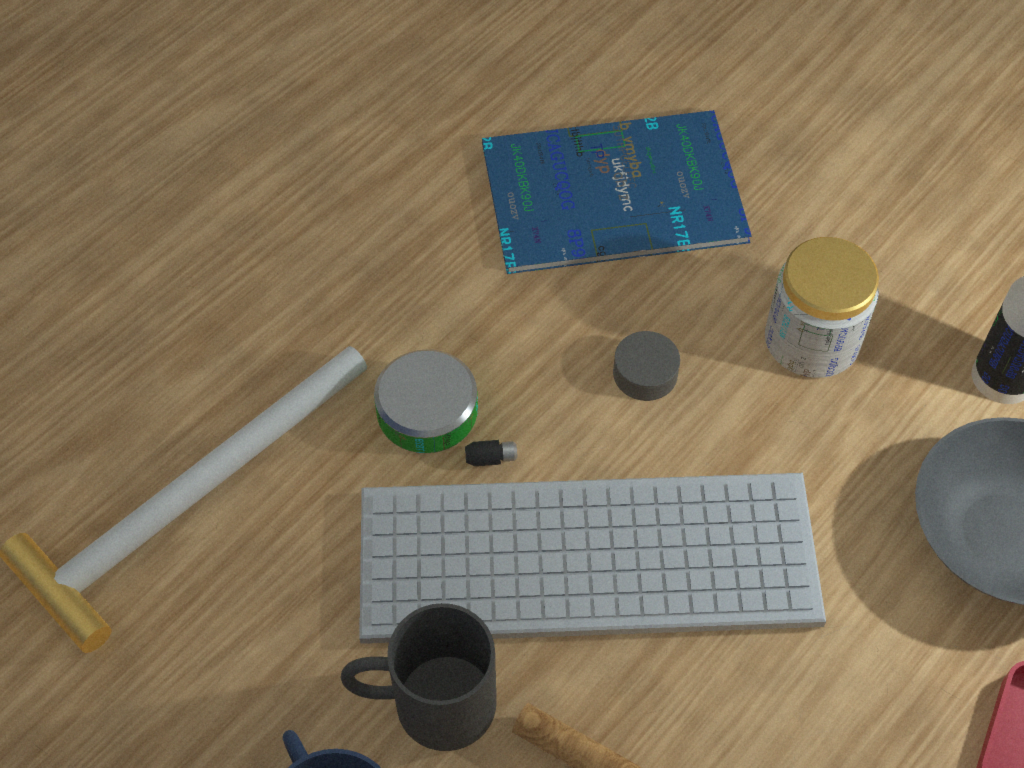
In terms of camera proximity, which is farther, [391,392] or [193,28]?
[193,28]

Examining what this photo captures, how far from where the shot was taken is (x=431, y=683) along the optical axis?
45.54 inches

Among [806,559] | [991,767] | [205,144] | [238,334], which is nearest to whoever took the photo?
[991,767]

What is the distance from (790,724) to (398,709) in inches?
11.53

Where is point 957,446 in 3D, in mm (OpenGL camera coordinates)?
(358, -50, -1230)

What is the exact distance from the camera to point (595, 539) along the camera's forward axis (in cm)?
120.6

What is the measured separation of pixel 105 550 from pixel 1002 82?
943 millimetres

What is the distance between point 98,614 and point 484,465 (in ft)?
1.064

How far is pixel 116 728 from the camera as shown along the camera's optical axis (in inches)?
44.99

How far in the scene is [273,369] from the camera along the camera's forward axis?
4.296 feet

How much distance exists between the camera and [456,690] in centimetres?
115.4

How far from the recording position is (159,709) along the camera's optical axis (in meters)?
1.151

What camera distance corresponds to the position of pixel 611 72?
148.8 cm

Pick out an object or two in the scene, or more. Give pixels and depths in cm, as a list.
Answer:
- jar (822,307): 122.1 cm
- keyboard (593,555): 119.8 cm

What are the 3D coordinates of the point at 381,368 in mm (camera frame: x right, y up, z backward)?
(-112, 13, -1310)

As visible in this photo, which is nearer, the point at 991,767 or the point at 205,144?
the point at 991,767

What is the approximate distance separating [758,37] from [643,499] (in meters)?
0.540

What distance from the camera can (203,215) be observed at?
1397 mm
